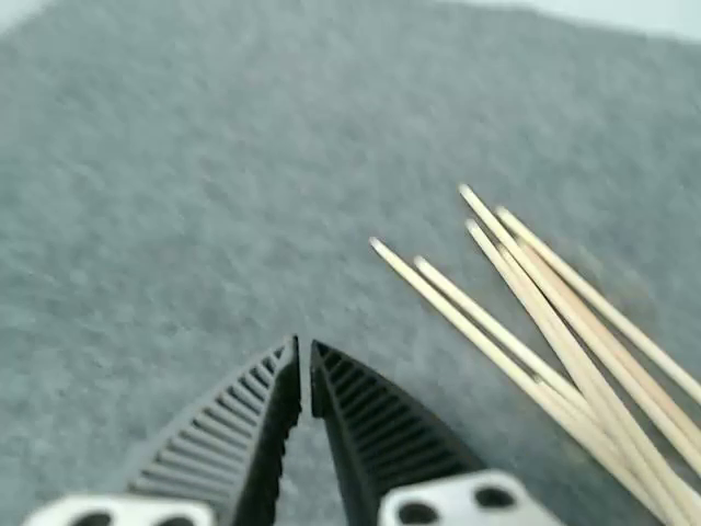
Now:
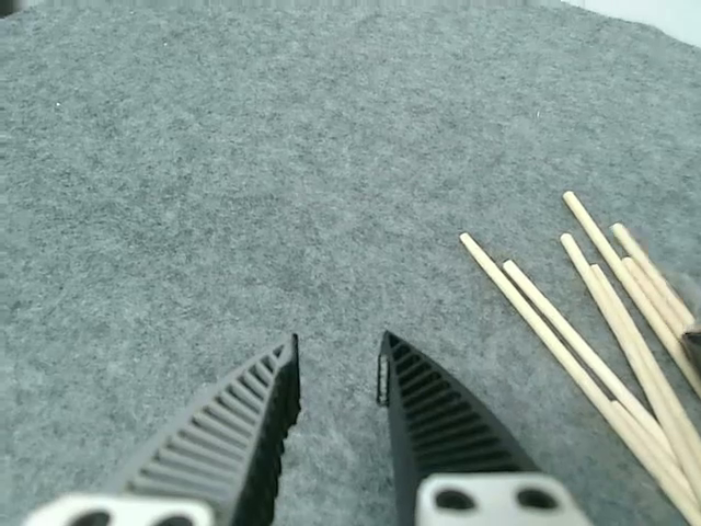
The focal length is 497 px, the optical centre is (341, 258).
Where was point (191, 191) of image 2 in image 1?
[106, 247]
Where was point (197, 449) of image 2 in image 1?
on the gripper
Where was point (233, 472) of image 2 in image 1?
on the gripper
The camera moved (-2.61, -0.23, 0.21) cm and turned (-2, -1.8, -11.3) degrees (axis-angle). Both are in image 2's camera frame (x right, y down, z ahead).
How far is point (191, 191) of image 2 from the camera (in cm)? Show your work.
In image 1: (106, 247)
Lens distortion: small
Without the rotation = (106, 247) rotated by (2, 1.8, 11.3) degrees = (132, 186)
Disparity in x = 132 − 191 = -59 px
Pixels from centre = 132 − 341 = -209 px
Depth = (focal length × move right − pixels from centre × move ahead) ÷ disparity = (497 × (-2.61) − (-209) × 0.21) ÷ (-59) = (-1297.17 − (-43.89)) ÷ (-59) = -1253.28 ÷ (-59) = 21.2 cm
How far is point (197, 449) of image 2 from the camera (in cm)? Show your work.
In image 1: it moves with the camera, so can't triangulate
Depth ≈ 8.6 cm
